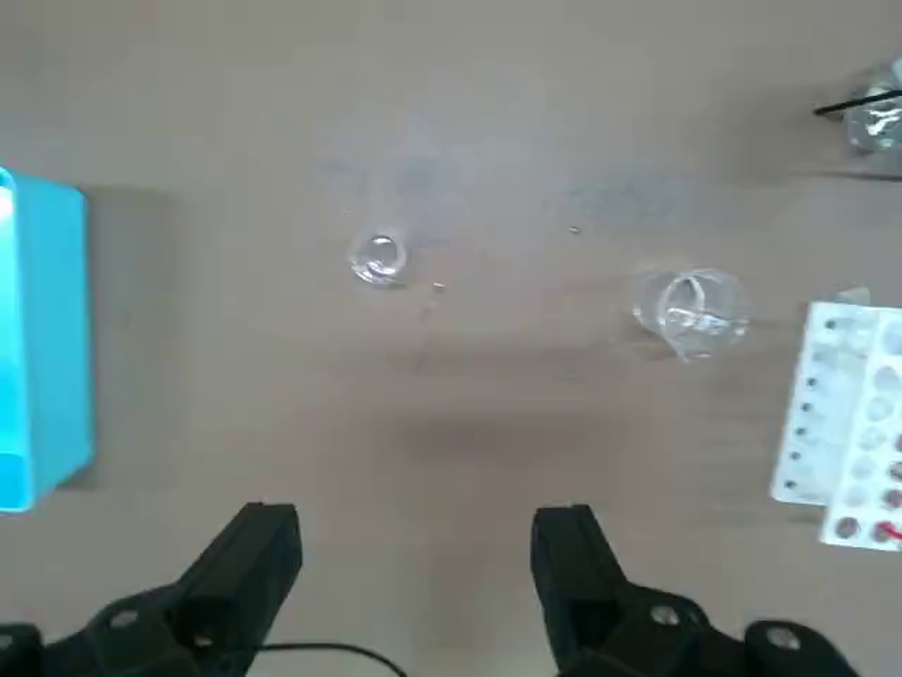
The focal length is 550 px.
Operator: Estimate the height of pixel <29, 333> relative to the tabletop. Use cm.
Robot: 9.2 centimeters.
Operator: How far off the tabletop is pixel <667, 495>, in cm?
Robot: 0.0 centimeters.
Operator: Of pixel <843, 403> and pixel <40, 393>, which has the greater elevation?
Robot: Pixel <40, 393>.
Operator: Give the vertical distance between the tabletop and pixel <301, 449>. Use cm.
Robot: 0.0 centimeters.
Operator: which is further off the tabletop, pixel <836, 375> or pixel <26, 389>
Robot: Pixel <26, 389>.
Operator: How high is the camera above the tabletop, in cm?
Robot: 57.1 centimeters.
